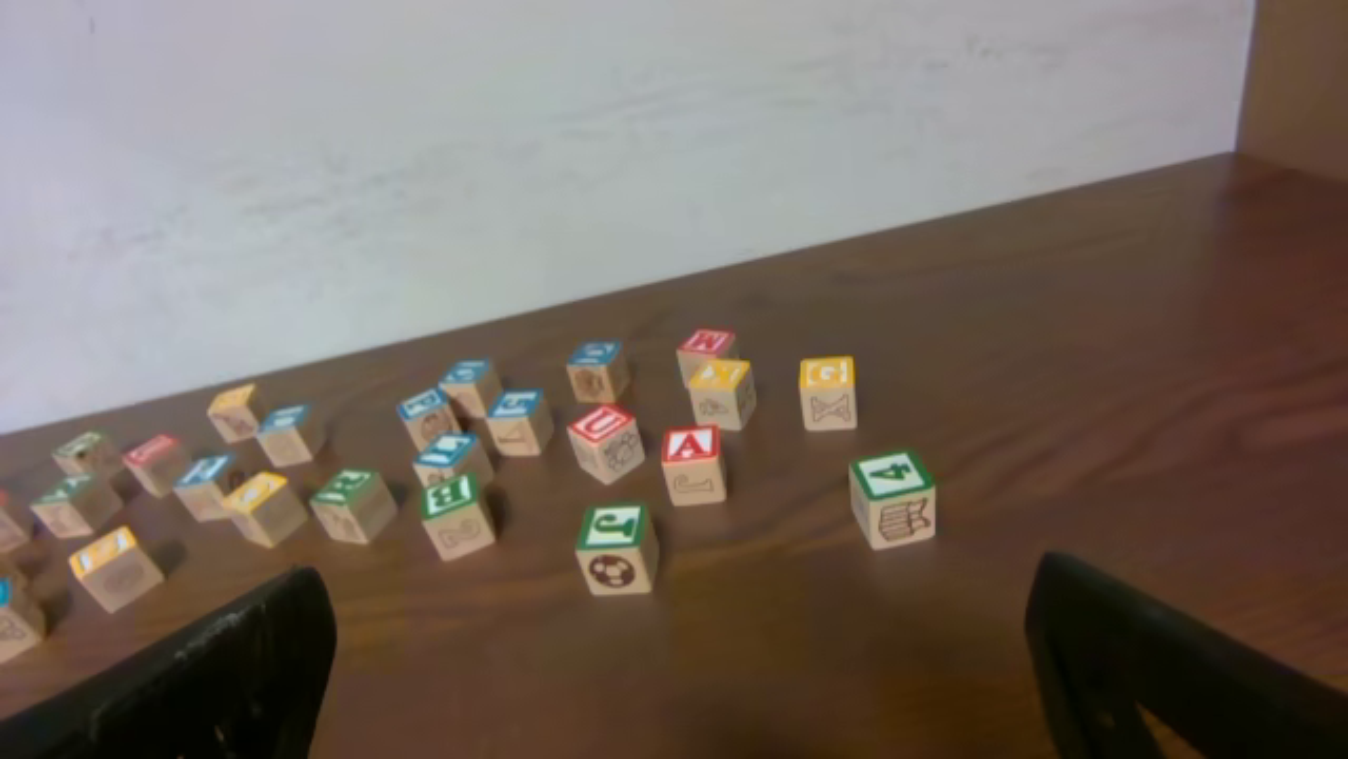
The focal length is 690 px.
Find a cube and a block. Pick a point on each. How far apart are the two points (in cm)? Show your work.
Cube: pixel (456, 517), depth ~ 35.4 cm
Block: pixel (891, 481), depth ~ 30.5 cm
Gap across the image ~ 21.1 cm
Depth gap = 35.4 - 30.5 = 4.9 cm
Straight-line distance = sqrt(gap across the image**2 + depth gap**2) = sqrt(21.1**2 + 4.9**2) = 21.7 cm
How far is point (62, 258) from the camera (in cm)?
56.9
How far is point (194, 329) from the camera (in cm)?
61.1
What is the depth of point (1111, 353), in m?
0.40
